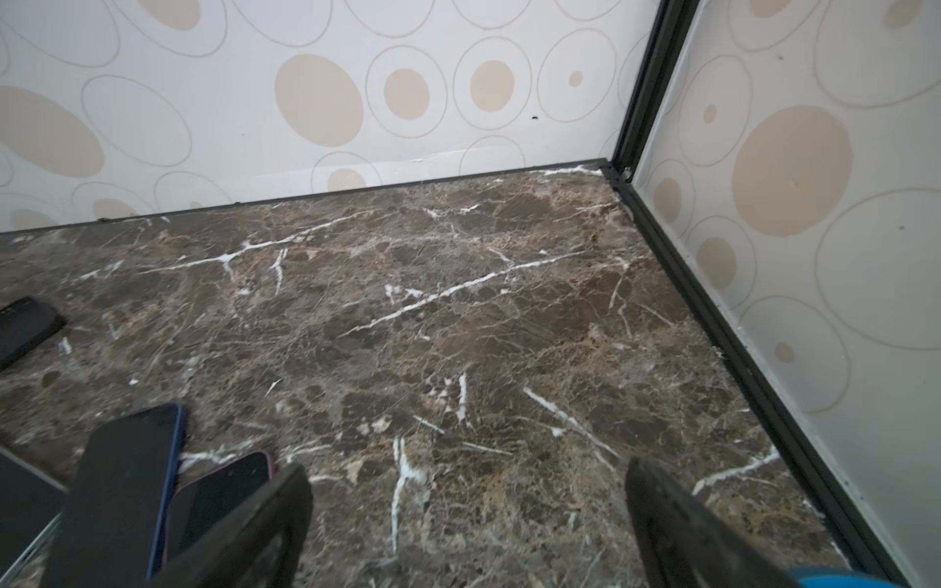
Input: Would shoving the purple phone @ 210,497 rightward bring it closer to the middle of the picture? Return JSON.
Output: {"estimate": "yes"}
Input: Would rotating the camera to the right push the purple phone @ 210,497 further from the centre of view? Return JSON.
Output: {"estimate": "yes"}
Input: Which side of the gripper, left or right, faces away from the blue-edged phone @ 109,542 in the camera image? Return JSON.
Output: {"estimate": "right"}
